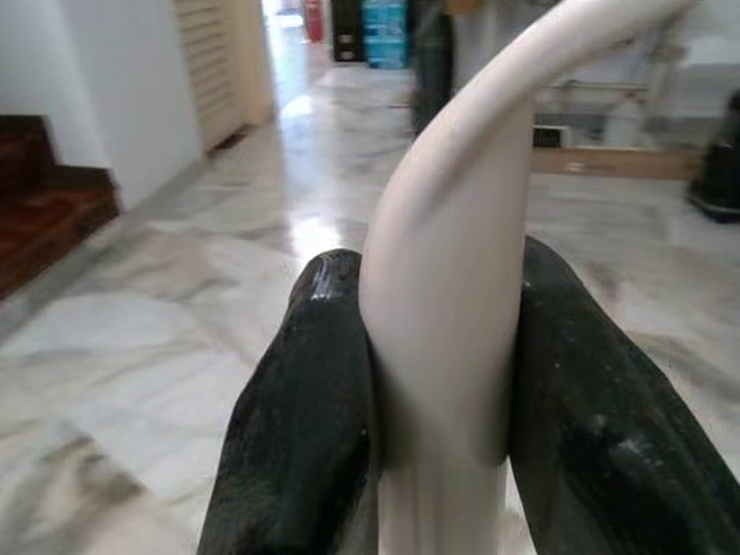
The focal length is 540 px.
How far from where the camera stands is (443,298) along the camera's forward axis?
6.3 centimetres

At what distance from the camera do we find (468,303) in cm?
6.3

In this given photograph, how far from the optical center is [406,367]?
69 millimetres

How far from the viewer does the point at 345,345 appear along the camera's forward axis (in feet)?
0.22

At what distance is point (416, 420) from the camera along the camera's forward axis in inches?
2.84

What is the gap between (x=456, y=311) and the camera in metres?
0.06

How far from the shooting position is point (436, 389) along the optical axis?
0.07 meters

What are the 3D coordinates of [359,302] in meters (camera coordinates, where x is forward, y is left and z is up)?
(0.072, 0.001, -0.003)

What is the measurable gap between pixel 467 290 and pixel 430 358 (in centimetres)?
1.0

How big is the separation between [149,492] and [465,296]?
3.557 ft

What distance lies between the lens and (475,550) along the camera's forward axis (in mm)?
90

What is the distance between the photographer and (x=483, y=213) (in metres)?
0.06

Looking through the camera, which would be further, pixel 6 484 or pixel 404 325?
pixel 6 484

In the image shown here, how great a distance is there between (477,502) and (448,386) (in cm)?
2.6

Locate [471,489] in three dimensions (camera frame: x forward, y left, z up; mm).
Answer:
(80, -15, -31)

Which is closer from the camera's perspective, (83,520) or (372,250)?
(372,250)

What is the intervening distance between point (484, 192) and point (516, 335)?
19 mm

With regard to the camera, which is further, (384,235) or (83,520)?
(83,520)

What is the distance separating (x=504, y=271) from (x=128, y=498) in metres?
1.09

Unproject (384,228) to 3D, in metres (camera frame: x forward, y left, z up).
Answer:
(0.065, -0.002, 0.006)
